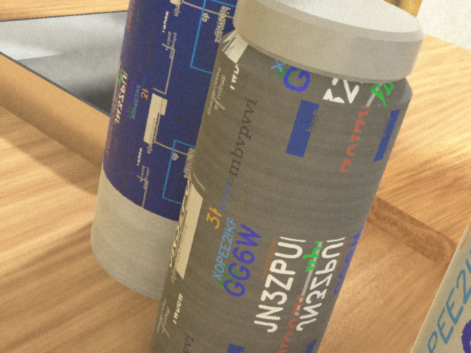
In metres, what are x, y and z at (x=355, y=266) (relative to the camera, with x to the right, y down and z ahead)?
(0.062, 0.046, 0.365)

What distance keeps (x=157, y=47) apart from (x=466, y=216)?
8.98 inches

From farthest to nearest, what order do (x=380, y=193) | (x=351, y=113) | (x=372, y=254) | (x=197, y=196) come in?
(x=380, y=193), (x=372, y=254), (x=197, y=196), (x=351, y=113)

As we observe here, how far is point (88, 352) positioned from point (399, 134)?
0.355 meters

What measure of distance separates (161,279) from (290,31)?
144 mm

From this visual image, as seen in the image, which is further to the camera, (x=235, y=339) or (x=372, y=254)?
(x=372, y=254)

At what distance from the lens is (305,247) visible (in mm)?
214

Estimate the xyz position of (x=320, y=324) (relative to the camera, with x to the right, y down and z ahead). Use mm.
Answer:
(29, 50, 240)

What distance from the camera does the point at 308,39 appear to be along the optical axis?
188mm

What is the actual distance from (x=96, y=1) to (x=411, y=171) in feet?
1.238

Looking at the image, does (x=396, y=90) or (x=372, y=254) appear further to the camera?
(x=372, y=254)

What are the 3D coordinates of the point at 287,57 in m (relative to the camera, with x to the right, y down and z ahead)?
(0.014, -0.032, 0.192)

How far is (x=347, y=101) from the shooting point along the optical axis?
19.3 cm

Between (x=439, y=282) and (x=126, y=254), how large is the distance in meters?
0.169

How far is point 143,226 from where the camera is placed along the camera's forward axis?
0.955 ft

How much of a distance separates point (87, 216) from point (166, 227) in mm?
75

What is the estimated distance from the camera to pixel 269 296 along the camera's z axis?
0.221 meters

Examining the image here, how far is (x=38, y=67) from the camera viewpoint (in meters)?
0.494

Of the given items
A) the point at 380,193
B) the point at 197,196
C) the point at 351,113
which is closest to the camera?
the point at 351,113

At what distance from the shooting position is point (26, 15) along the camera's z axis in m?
0.596

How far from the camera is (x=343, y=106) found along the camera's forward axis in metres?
0.193

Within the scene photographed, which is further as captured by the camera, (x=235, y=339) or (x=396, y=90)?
(x=235, y=339)

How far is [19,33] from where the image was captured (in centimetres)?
48.8
